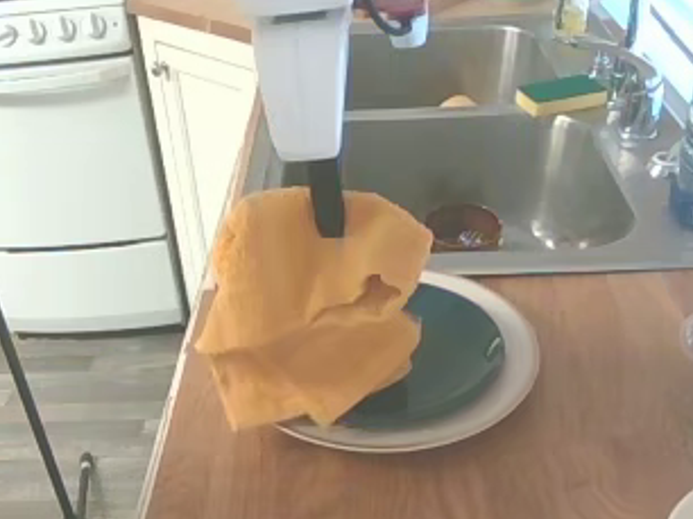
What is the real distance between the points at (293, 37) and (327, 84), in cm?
3.1
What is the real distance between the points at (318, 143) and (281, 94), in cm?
3.4
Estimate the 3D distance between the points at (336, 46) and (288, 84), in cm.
3.2
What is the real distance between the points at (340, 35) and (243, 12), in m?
0.053
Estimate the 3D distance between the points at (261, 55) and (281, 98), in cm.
2.5
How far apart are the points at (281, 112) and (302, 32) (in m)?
0.043
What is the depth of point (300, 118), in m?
0.483
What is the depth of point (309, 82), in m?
0.474
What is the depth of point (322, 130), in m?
0.485
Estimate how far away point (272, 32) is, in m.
0.473
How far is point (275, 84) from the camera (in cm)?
47.8
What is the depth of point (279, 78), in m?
0.476
